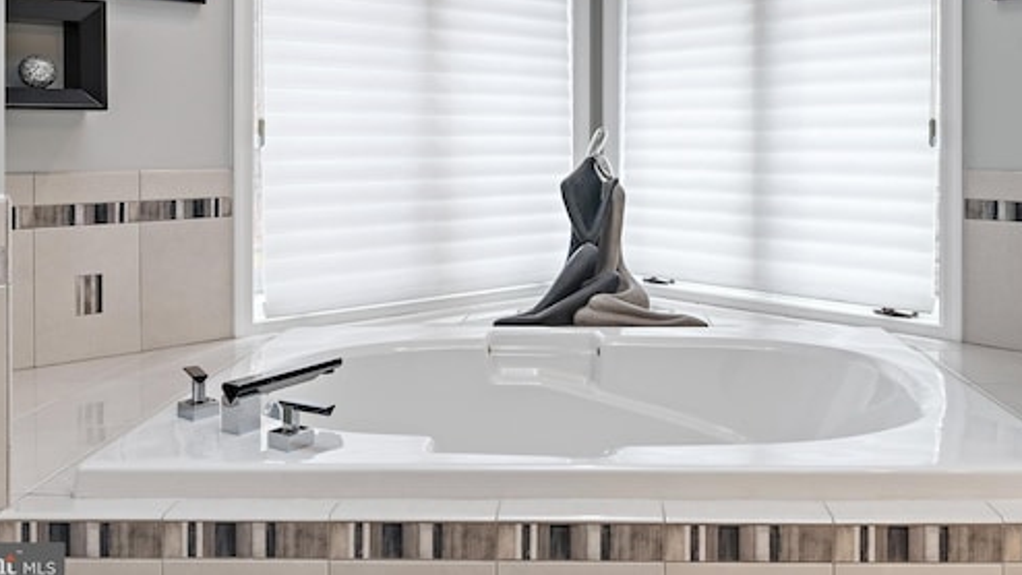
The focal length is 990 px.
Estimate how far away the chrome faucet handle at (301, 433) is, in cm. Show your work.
Endpoints: (268, 411), (333, 411)
Real size ≈ 10.6 cm
Size in the image = 333 − 268 = 65 px
Distance = focal length × real size / size in the image = 990 × 10.6 / 65 = 161.4 cm
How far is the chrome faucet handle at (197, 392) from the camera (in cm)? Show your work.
Endpoints: (194, 365), (194, 420)
Real size ≈ 10.2 cm
Size in the image = 420 − 365 = 55 px
Distance = focal length × real size / size in the image = 990 × 10.2 / 55 = 183.6 cm
